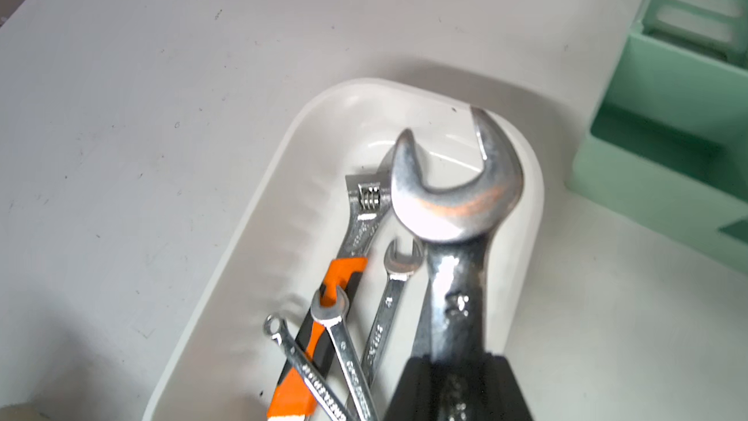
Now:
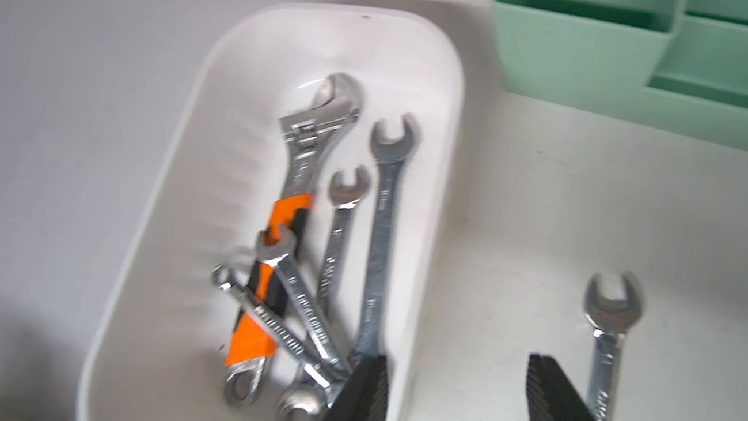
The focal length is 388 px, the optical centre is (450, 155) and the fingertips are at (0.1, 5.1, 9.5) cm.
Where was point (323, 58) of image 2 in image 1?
[398, 126]
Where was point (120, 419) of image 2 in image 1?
out of view
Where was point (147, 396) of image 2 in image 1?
out of view
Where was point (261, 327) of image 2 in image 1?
[307, 387]
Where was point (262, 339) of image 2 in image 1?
[305, 398]
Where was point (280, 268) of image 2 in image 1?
[332, 331]
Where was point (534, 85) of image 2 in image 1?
[600, 194]
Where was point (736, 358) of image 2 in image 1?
out of view
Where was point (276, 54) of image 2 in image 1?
[357, 117]
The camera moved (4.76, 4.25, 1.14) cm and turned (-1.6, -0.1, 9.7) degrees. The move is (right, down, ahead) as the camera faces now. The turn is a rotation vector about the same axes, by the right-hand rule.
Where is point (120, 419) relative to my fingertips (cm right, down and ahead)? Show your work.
In image 1: out of view, so can't triangulate
Estimated depth: about 18.9 cm
Right of the camera: about -16.1 cm
Down from the camera: about 12.0 cm
Offset = (right, down, depth) - fingertips = (-16.1, 12.0, 18.9) - (0.1, 5.1, 9.5) = (-16.2, 6.9, 9.4) cm
Would closing now pinch that exact spot? no
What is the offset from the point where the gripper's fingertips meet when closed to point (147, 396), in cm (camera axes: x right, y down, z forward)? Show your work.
In image 1: out of view, so can't triangulate
Estimated depth: about 20.5 cm
Right of the camera: about -16.1 cm
Down from the camera: about 11.9 cm
Offset = (right, down, depth) - fingertips = (-16.1, 11.9, 20.5) - (0.1, 5.1, 9.5) = (-16.2, 6.8, 11.0) cm
Would closing now pinch that exact spot? no
